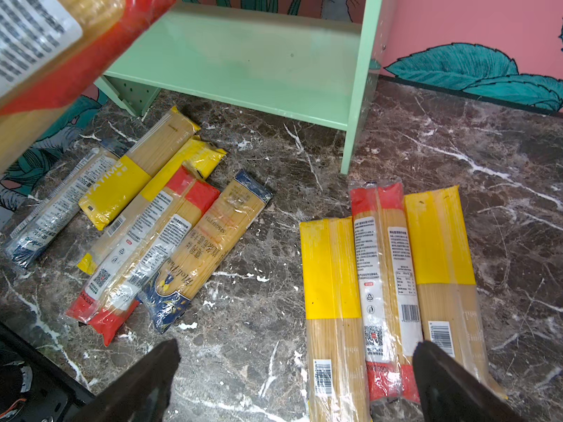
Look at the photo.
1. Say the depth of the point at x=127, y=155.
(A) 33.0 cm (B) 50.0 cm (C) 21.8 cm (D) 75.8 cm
(B)
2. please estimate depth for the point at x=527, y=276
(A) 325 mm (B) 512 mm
(A)
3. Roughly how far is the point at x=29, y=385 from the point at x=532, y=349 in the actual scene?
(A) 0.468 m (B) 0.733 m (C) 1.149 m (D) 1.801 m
(B)
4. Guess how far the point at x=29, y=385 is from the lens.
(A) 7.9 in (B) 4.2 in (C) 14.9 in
(C)
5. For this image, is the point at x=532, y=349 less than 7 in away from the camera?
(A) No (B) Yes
(A)
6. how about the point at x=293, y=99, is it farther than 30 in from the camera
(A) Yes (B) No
(B)
